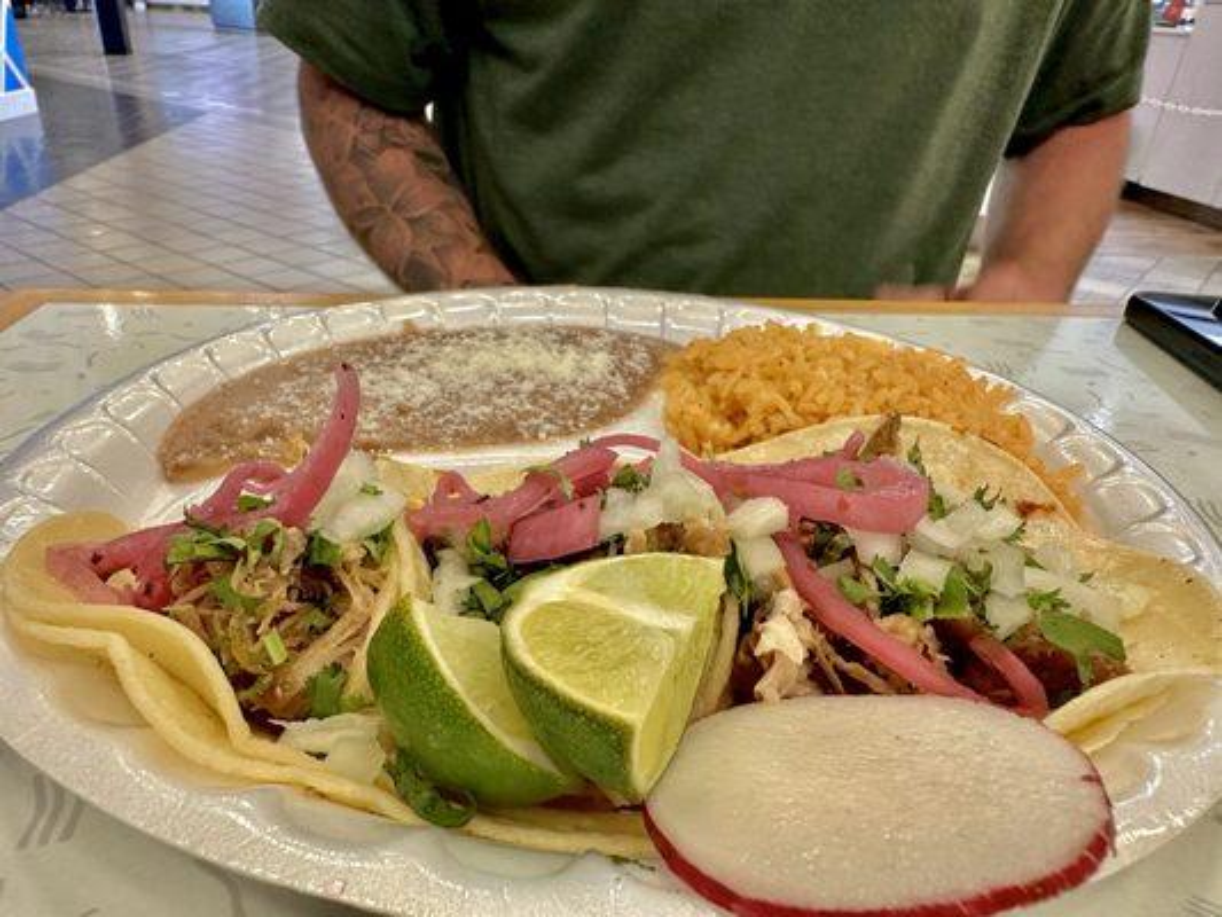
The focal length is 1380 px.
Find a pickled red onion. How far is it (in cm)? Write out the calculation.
Location: (214, 512)
Endpoints: (74, 592), (354, 432)
Span in pixels = sqrt((354 - 74)^2 + (592 - 432)^2) = 322 px
Physical span ≈ 7.1 cm
Distance from the camera = focal length * physical span / span in pixels = 1380 * 7.1 / 322 = 30.4 cm
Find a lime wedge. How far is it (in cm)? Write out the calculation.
Location: (613, 661)
Endpoints: (574, 769), (652, 555)
Span in pixels = sqrt((652 - 574)^2 + (769 - 555)^2) = 228 px
Physical span ≈ 4.1 cm
Distance from the camera = focal length * physical span / span in pixels = 1380 * 4.1 / 228 = 24.8 cm
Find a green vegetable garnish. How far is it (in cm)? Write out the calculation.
Location: (429, 794)
Endpoints: (386, 764), (466, 821)
Span in pixels = sqrt((466 - 386)^2 + (821 - 764)^2) = 98 px
Physical span ≈ 1.8 cm
Distance from the camera = focal length * physical span / span in pixels = 1380 * 1.8 / 98 = 25.3 cm
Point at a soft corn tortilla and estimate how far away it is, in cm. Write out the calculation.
Location: (1165, 583)
Endpoints: (844, 418), (1220, 688)
Span in pixels = sqrt((1220 - 844)^2 + (688 - 418)^2) = 463 px
Physical span ≈ 10.5 cm
Distance from the camera = focal length * physical span / span in pixels = 1380 * 10.5 / 463 = 31.3 cm
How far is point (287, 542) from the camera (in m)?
0.30
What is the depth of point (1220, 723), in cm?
27.1
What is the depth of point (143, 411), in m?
0.41
